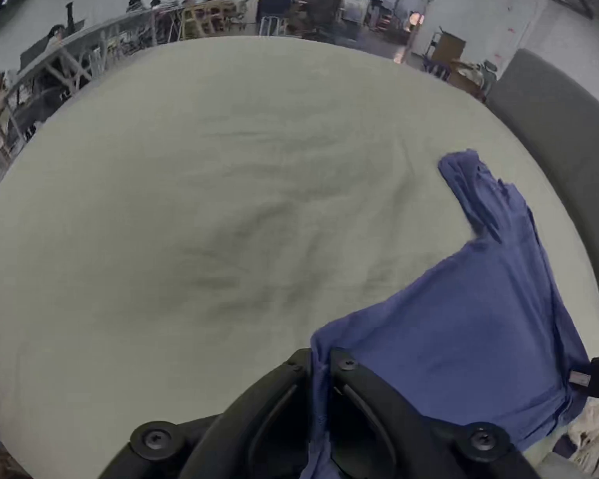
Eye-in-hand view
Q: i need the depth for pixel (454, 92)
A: About 771 millimeters
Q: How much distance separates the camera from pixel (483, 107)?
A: About 805 millimeters
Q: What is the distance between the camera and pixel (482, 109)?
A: About 753 millimeters
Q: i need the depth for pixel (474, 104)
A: About 750 millimeters
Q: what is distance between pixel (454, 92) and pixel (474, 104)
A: About 119 millimeters
